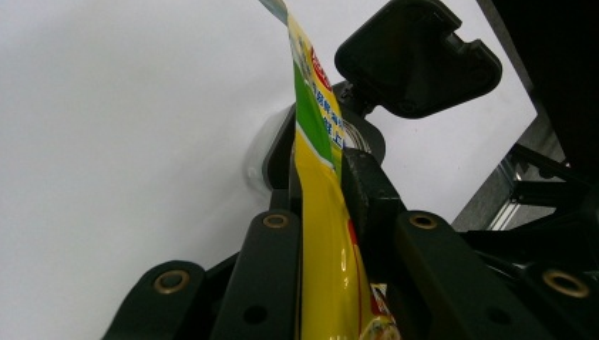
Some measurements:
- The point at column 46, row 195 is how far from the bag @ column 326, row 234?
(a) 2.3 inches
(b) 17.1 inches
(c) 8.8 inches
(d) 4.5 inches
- (c)
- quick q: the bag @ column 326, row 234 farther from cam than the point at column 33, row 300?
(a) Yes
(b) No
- (b)
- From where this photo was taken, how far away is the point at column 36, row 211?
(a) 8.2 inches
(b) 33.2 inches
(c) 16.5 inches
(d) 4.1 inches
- (a)
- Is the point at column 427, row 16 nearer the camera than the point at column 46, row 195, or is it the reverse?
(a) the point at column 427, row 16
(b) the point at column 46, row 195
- (a)
